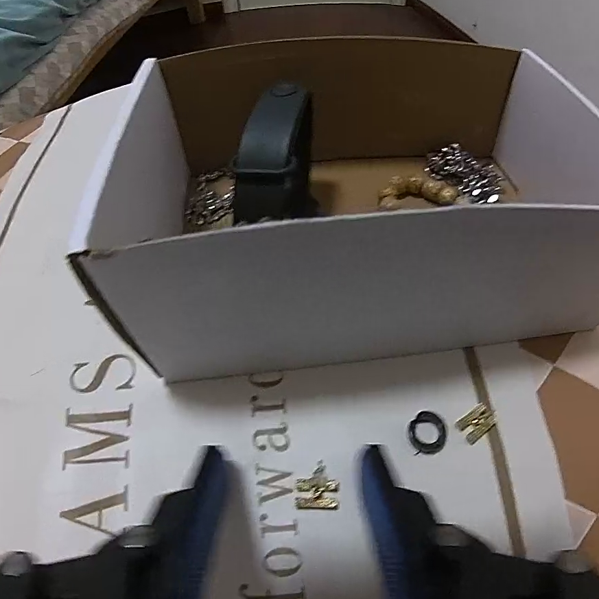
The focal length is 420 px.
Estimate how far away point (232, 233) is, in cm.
8.5
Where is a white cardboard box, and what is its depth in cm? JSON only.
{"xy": [377, 292], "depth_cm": 11.0}
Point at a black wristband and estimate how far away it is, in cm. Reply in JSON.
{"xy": [274, 155], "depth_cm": 13.4}
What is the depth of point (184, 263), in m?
0.091
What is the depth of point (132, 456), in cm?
13.4
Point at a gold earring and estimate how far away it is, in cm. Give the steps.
Pixel: (317, 491)
Endpoints: (294, 487), (338, 487)
Apparent span = 338 - 294 = 44 px
Real span ≈ 1.4 cm
Distance = focal length · real span / apparent span = 420 · 1.4 / 44 = 13.4 cm
